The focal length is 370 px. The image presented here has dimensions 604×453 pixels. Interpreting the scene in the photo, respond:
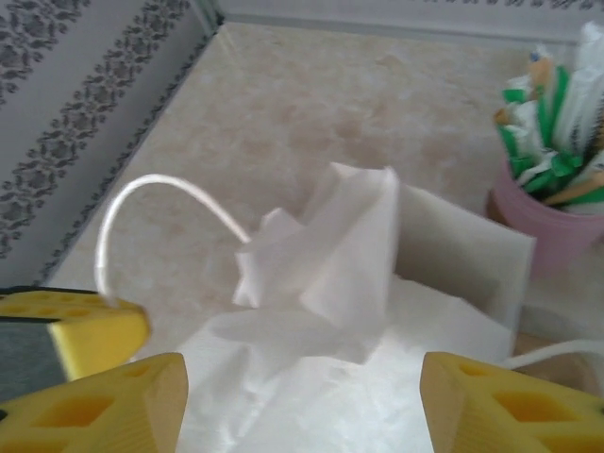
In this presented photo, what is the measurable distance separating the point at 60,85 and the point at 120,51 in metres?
0.126

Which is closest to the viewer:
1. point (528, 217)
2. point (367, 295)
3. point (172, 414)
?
point (172, 414)

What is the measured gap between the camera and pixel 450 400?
0.077 m

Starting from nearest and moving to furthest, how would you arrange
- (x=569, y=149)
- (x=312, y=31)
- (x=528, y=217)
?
(x=569, y=149)
(x=528, y=217)
(x=312, y=31)

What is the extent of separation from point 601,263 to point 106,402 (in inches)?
19.41

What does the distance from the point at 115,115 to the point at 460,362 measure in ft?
2.427

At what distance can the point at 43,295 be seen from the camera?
0.177m

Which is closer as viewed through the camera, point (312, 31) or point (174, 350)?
point (174, 350)

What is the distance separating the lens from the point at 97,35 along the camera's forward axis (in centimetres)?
60.1

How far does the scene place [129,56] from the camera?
66.4 cm

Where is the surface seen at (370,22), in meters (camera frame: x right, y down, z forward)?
(0.119, -0.364, 0.643)

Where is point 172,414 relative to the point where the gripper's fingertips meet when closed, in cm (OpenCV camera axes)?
(-3.1, 0.7, -0.8)

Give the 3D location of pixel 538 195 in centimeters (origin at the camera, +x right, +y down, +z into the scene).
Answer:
(19.1, -2.8, 29.7)

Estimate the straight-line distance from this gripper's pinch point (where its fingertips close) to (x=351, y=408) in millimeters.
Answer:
139

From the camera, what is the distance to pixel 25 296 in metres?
0.172

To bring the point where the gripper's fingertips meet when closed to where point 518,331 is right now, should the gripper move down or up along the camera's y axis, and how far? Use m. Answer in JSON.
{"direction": "down", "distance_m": 0.073}

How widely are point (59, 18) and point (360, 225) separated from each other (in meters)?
0.614

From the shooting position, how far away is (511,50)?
55.0 cm

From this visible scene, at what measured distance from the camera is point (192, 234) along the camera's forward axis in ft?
1.804

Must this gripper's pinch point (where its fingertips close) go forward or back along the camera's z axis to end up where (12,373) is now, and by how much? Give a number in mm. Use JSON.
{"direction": "forward", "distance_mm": 46}

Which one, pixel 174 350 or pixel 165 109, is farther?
pixel 165 109

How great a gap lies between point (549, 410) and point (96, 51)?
0.741m

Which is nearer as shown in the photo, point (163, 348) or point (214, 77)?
point (163, 348)

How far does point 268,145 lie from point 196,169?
0.124 m

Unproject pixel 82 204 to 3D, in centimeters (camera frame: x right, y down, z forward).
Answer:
(-39.6, -4.7, 66.4)

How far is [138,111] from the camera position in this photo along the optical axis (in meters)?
0.713

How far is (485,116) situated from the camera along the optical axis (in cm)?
51.3
